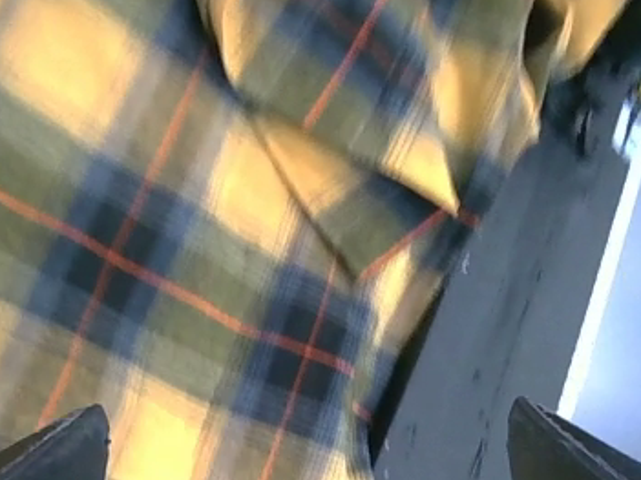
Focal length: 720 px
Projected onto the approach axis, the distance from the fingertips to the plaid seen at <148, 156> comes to 7.0in.
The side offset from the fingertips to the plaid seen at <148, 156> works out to 2.7in left.
